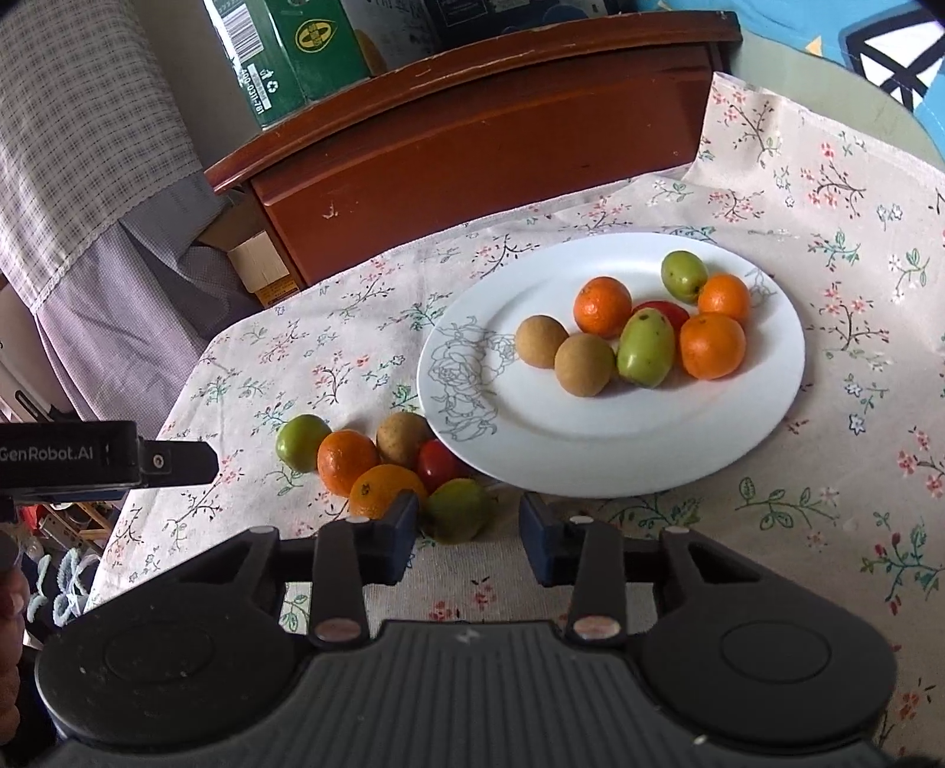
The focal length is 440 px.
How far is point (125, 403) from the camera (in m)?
0.518
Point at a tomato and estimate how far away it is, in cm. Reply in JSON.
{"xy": [439, 465], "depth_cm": 18.9}
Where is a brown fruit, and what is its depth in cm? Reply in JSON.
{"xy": [403, 439], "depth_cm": 20.1}
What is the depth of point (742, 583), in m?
0.060
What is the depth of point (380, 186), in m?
0.354
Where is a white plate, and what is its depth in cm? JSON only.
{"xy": [591, 449], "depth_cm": 17.5}
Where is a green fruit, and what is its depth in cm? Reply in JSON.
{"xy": [458, 511], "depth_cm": 16.2}
